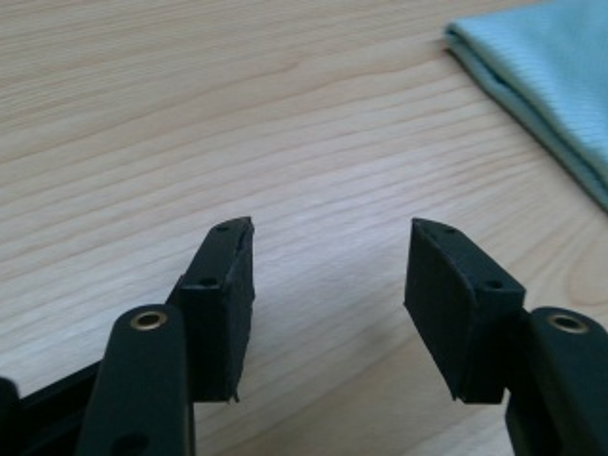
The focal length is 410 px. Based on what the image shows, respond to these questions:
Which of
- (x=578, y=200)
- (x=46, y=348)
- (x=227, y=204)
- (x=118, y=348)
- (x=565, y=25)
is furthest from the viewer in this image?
(x=565, y=25)

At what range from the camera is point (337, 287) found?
0.399 ft

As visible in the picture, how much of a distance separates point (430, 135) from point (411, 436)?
0.11 m

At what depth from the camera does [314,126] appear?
15.6 centimetres

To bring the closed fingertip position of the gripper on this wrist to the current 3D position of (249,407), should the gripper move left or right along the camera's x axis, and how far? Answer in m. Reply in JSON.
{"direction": "left", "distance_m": 0.019}

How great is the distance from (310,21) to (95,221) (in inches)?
5.27

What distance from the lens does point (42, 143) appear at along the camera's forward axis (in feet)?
0.44

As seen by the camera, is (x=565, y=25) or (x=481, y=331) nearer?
(x=481, y=331)

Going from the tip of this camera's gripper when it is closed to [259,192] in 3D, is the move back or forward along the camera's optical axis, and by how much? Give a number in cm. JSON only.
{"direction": "forward", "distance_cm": 2.2}

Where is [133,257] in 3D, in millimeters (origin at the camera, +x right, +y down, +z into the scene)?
(-49, 9, 118)

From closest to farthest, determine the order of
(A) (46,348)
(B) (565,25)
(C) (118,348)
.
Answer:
(C) (118,348)
(A) (46,348)
(B) (565,25)

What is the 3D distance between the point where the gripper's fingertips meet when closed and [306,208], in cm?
2.6

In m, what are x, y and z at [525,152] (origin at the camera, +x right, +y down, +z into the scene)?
(0.086, -0.029, 0.163)

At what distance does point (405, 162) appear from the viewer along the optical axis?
0.498 ft

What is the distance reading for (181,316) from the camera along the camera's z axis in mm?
68

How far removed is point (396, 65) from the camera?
0.18m

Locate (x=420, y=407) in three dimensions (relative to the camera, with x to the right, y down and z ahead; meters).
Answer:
(0.030, 0.046, 0.107)

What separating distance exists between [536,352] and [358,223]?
7.7cm

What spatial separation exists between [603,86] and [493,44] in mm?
59

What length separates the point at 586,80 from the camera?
7.48 inches

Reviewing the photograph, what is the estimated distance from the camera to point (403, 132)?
0.525 ft

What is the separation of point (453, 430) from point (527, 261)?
6.1 cm

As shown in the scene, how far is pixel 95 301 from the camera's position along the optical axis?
110mm

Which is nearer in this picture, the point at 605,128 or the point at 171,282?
the point at 171,282

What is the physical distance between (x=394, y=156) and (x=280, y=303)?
0.234ft

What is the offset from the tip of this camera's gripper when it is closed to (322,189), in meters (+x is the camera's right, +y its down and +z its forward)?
(0.000, -0.021, 0.027)
